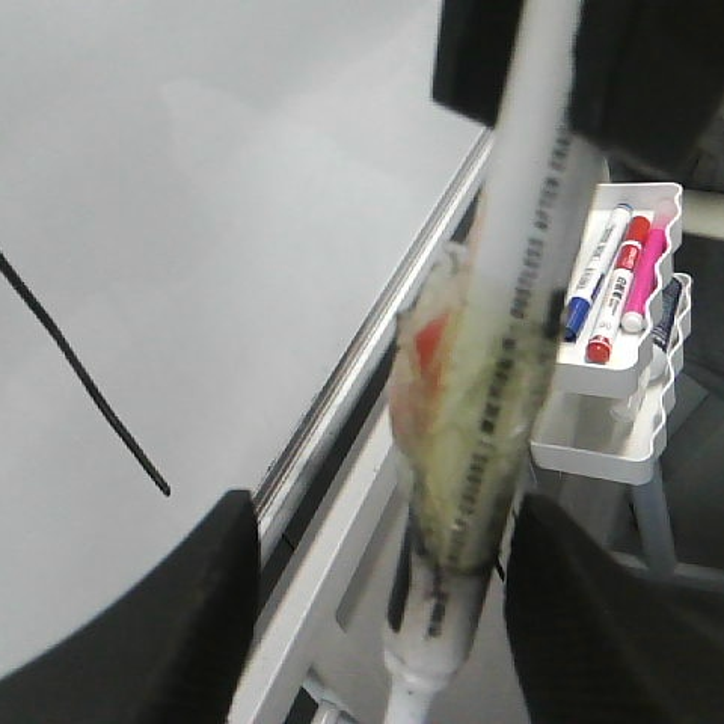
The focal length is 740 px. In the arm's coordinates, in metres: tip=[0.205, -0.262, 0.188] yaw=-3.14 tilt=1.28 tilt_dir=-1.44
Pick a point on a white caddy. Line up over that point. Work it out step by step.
White caddy: pixel (623, 395)
Where the gripper would land: (388, 552)
Offset right in the picture ≈ 0.062 m
Offset up in the picture ≈ 0.251 m
Picture right, in the arm's axes = (cos(yaw), sin(yaw)) = (cos(-3.14), sin(-3.14)) = (-1.000, -0.002)
Picture up, in the arm's axes = (-sin(yaw), cos(yaw)) = (0.002, -1.000)
Move = offset right × picture right + offset up × picture up = 0.062 × (-1.000, -0.002) + 0.251 × (0.002, -1.000) = (-0.061, -0.251) m
Goal = tip + move = (0.205, -0.262) + (-0.061, -0.251) = (0.144, -0.513) m
Length of the move = √((-0.061)² + (-0.251)²) = 0.258 m
Lined up already (within 0.02 m)? 0.258 ≥ 0.02, so no
